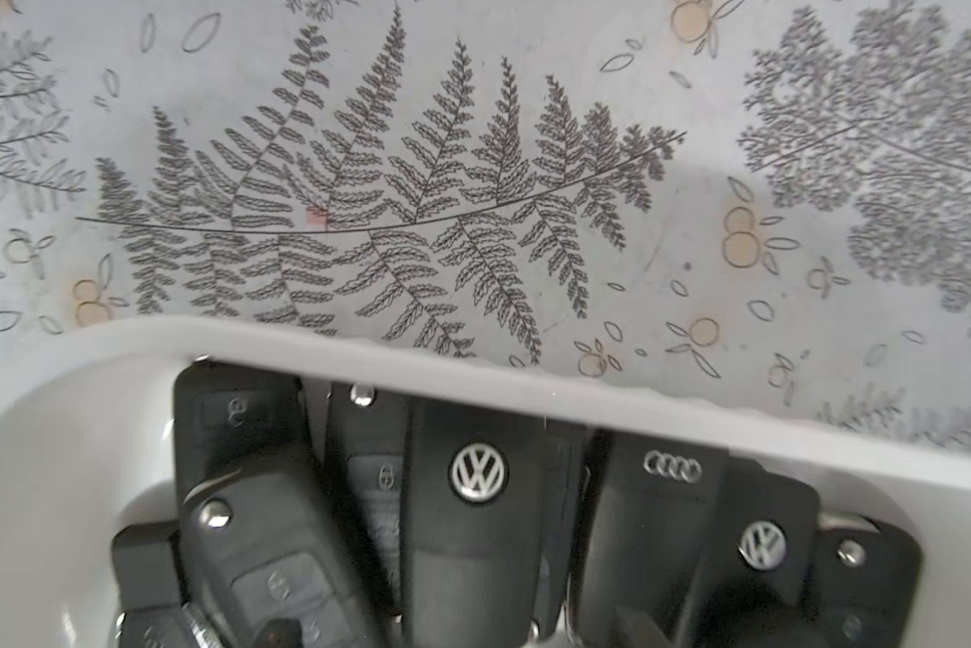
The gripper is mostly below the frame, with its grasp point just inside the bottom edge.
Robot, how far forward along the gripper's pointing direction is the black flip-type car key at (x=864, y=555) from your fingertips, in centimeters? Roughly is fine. 5 centimeters
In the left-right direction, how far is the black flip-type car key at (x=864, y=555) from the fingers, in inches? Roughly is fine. right 5 inches
